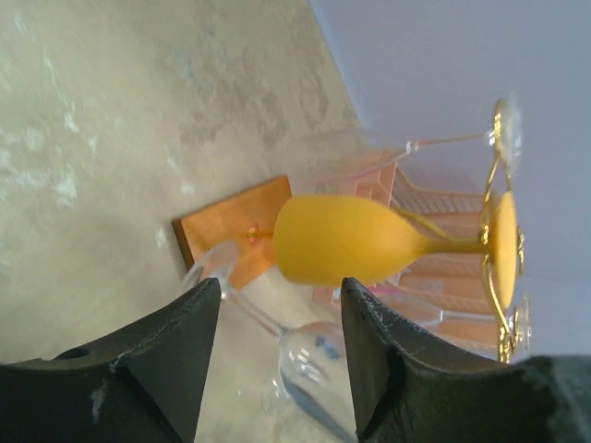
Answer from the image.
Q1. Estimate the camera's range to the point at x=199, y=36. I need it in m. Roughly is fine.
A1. Approx. 0.46m

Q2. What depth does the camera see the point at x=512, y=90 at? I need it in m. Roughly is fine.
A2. Approx. 0.67m

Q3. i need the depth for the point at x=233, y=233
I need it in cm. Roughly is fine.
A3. Approx. 48cm

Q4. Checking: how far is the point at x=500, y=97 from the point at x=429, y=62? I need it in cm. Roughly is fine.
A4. Approx. 15cm

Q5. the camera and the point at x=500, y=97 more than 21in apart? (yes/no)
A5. Yes

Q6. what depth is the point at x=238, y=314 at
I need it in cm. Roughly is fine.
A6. Approx. 51cm

